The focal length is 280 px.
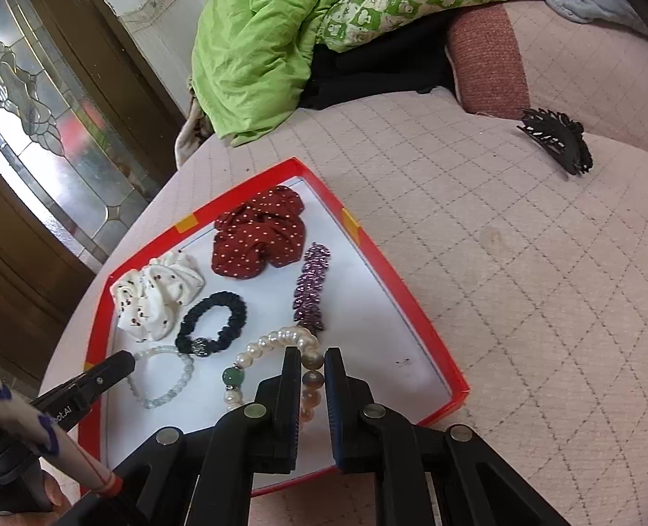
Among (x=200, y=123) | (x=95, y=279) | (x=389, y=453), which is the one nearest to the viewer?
(x=389, y=453)

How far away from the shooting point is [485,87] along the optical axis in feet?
0.947

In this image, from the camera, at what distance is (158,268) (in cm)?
19.7

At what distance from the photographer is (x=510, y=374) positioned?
0.114 metres

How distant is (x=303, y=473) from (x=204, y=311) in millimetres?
138

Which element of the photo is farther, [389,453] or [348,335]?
[348,335]

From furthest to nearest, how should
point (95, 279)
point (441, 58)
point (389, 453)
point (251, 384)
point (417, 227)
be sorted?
1. point (95, 279)
2. point (441, 58)
3. point (417, 227)
4. point (251, 384)
5. point (389, 453)

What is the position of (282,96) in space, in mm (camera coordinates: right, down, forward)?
(-61, -262, 387)

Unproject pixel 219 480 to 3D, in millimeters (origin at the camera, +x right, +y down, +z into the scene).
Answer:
(-23, 49, 47)

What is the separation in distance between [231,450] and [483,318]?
0.141 meters

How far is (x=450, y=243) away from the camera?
18.1cm

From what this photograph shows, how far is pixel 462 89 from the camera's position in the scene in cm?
32.9

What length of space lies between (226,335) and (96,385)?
0.324 ft

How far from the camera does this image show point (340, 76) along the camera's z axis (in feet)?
1.256

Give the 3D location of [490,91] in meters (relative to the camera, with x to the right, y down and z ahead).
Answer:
(0.230, -0.238, 0.286)

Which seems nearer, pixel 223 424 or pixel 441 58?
pixel 223 424

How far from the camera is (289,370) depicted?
100 mm

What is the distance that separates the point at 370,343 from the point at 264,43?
43.3 centimetres

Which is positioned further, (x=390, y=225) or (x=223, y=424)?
(x=390, y=225)

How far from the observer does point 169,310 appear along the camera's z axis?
196mm

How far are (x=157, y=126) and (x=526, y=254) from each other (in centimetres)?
100.6

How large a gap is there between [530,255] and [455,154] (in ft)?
0.457

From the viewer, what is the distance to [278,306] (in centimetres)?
18.5
